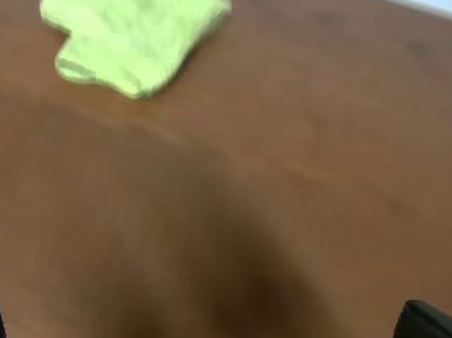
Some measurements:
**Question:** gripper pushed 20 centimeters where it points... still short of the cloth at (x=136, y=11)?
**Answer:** yes

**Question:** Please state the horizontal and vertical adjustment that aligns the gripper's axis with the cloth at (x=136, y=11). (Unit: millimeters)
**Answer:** 53 millimeters to the left, then 30 millimeters up

